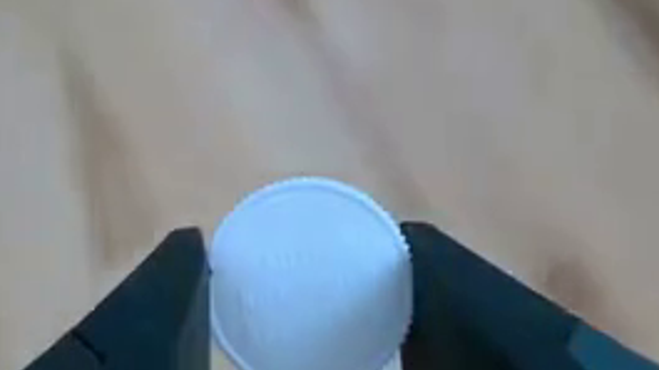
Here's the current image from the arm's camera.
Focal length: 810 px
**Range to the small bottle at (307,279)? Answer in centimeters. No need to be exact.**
around 10 centimeters

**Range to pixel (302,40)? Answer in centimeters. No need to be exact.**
around 32 centimeters

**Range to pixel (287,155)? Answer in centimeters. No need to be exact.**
around 31 centimeters

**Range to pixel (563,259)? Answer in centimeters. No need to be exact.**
around 27 centimeters

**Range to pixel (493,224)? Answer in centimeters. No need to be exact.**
around 28 centimeters

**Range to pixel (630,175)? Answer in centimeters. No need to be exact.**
around 28 centimeters

